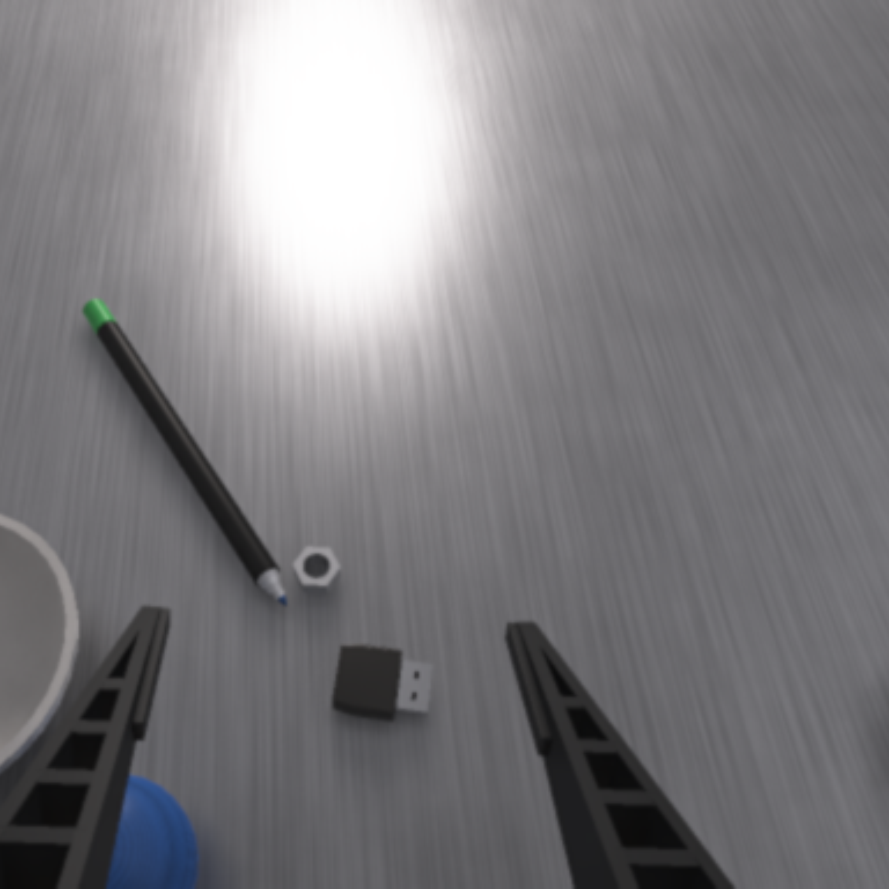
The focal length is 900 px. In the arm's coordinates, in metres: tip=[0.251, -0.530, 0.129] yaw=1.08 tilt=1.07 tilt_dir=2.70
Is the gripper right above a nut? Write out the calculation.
Nut: pixel (313, 559)
Where the gripper would land if lowered straight down: (347, 744)
Gap right in the picture ≈ -0.011 m
Gap up in the picture ≈ 0.057 m
Picture right, in the arm's axes = (cos(yaw), sin(yaw)) = (cos(1.08), sin(1.08)) = (0.471, 0.882)
Picture up, in the arm's axes = (-sin(yaw), cos(yaw)) = (-0.882, 0.471)
Move = gap right × picture right + gap up × picture up = -0.011 × (0.471, 0.882) + 0.057 × (-0.882, 0.471) = (-0.055, 0.017) m
Goal = tip + move = (0.251, -0.530) + (-0.055, 0.017) = (0.196, -0.513) m
Distance to move = √((-0.055)² + 0.017²) = 0.058 m
Lined up (within 0.02 m)? 0.058 ≥ 0.02, so no
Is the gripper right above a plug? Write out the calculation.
Plug: pixel (380, 684)
Where the gripper would land if lowered straight down: (347, 744)
Gap right in the picture ≈ 0.009 m
Gap up in the picture ≈ 0.015 m
Picture right, in the arm's axes = (cos(yaw), sin(yaw)) = (cos(1.08), sin(1.08)) = (0.471, 0.882)
Picture up, in the arm's axes = (-sin(yaw), cos(yaw)) = (-0.882, 0.471)
Move = gap right × picture right + gap up × picture up = 0.009 × (0.471, 0.882) + 0.015 × (-0.882, 0.471) = (-0.009, 0.015) m
Goal = tip + move = (0.251, -0.530) + (-0.009, 0.015) = (0.242, -0.515) m
Distance to move = √((-0.009)² + 0.015²) = 0.017 m
Lined up (within 0.02 m)? 0.017 < 0.02, so yes
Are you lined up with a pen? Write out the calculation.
Pen: pixel (186, 452)
Where the gripper would land if lowered straight down: (347, 744)
Gap right in the picture ≈ -0.054 m
Gap up in the picture ≈ 0.092 m
Picture right, in the arm's axes = (cos(yaw), sin(yaw)) = (cos(1.08), sin(1.08)) = (0.471, 0.882)
Picture up, in the arm's axes = (-sin(yaw), cos(yaw)) = (-0.882, 0.471)
Move = gap right × picture right + gap up × picture up = -0.054 × (0.471, 0.882) + 0.092 × (-0.882, 0.471) = (-0.107, -0.004) m
Goal = tip + move = (0.251, -0.530) + (-0.107, -0.004) = (0.144, -0.534) m
Distance to move = √((-0.107)² + (-0.004)²) = 0.107 m
Lined up (within 0.02 m)? 0.107 ≥ 0.02, so no
